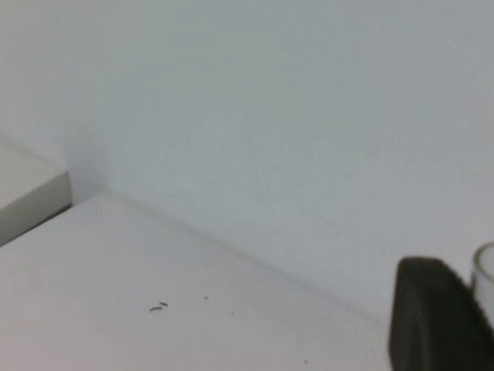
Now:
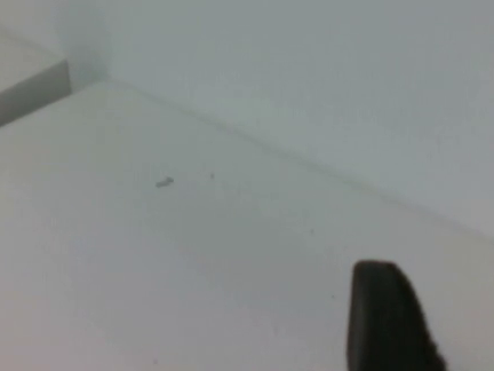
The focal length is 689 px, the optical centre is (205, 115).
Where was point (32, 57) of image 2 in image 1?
[35, 169]
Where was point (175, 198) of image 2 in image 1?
[168, 326]
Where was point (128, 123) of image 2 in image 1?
[125, 240]
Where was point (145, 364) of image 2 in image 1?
out of view
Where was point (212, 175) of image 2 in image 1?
[206, 299]
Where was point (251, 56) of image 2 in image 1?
[243, 178]
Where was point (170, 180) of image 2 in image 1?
[164, 304]
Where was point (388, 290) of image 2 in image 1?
on the gripper
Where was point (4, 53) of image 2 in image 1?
[7, 165]
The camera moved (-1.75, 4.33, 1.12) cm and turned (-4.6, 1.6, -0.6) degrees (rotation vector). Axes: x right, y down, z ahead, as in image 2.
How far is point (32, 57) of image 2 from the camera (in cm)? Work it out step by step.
Match in image 1: (35, 169)
Lens distortion: small
With the camera's turn undone = (35, 169) rotated by (4.6, -1.6, 0.6) degrees = (15, 112)
Shift in y = 112 - 57 = 55 px
Pixels from centre = 112 - 115 = -3 px
Depth = (focal length × move down - pixels from centre × move ahead) / shift = (689 × 4.33 - (-3) × 1.12) / 55 = (2983.37 - (-3.36)) / 55 = 2986.73 / 55 = 54.3 cm
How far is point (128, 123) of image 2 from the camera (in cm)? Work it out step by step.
Match in image 1: (125, 240)
Lens distortion: small
With the camera's turn undone = (125, 240) rotated by (4.6, -1.6, 0.6) degrees = (105, 183)
Shift in y = 183 - 123 = 60 px
Pixels from centre = 183 - 115 = 68 px
Depth = (focal length × move down - pixels from centre × move ahead) / shift = (689 × 4.33 - 68 × 1.12) / 60 = (2983.37 - 76.16) / 60 = 2907.21 / 60 = 48.5 cm
